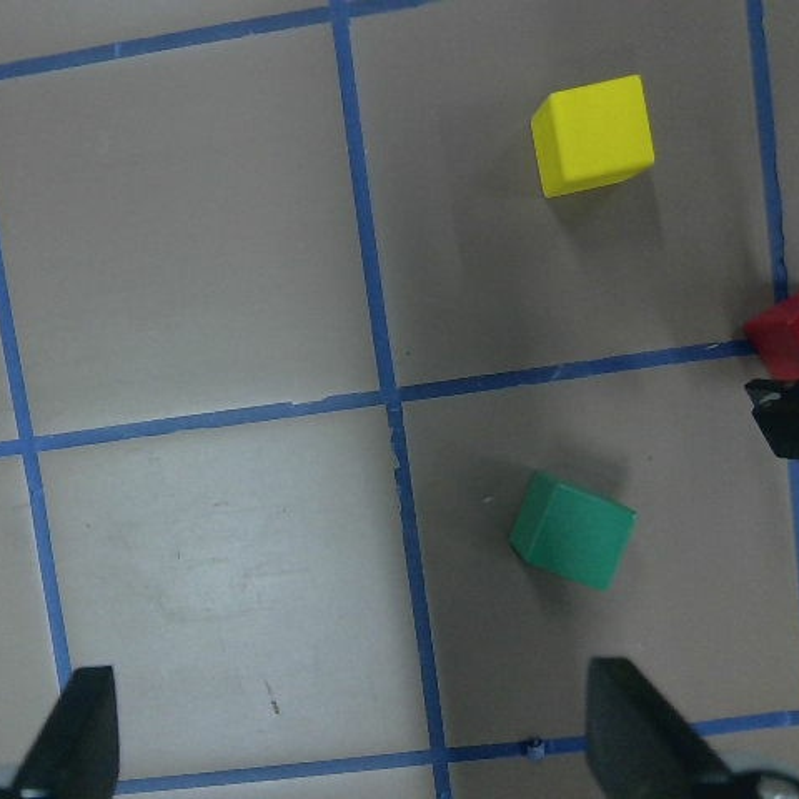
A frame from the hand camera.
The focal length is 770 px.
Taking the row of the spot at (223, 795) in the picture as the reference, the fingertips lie above it.
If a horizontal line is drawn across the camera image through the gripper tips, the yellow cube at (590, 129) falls above it.
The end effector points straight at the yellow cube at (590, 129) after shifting 0.154 m to the right and 0.179 m up.
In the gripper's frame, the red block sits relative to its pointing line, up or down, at 0.068 m up.
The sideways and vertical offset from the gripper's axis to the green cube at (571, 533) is 0.152 m to the right and 0.048 m down.
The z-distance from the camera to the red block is 0.430 m.
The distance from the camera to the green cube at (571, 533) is 0.443 m.
